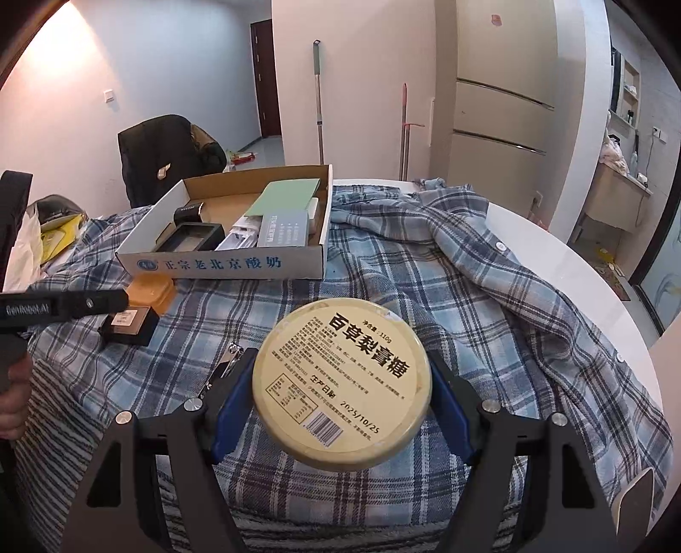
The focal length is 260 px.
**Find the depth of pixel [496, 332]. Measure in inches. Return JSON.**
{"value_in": 7.2}

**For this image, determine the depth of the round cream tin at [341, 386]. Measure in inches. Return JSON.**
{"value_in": 3.4}

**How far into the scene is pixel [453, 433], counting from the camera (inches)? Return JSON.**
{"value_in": 2.7}

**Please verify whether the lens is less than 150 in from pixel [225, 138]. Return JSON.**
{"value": true}

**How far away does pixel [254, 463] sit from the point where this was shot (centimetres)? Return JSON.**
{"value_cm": 12.2}

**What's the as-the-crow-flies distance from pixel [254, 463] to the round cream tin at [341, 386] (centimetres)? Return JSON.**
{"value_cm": 9.5}

